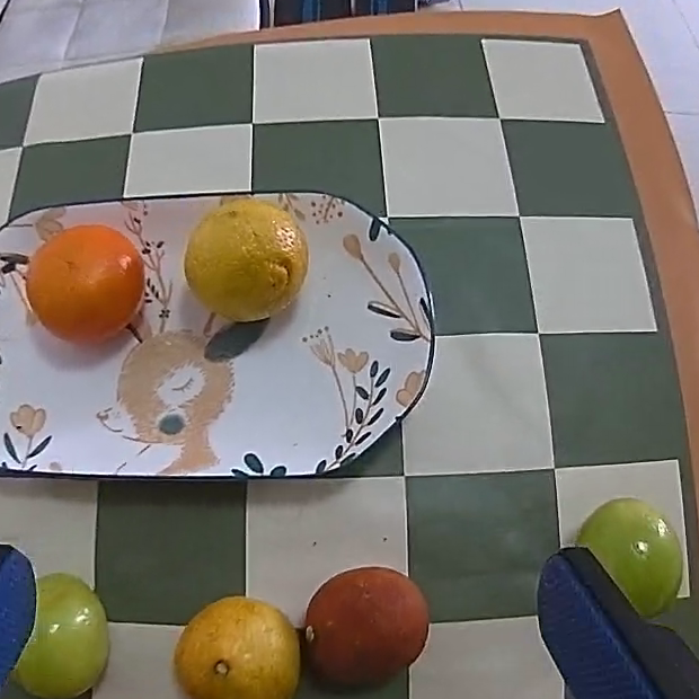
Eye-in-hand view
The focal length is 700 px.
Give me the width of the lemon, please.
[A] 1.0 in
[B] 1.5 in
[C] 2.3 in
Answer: [C] 2.3 in
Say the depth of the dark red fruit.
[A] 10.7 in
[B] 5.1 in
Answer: [A] 10.7 in
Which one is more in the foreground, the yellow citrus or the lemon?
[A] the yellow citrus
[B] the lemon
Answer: [A] the yellow citrus
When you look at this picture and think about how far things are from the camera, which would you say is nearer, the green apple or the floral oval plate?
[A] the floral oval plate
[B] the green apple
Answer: [B] the green apple
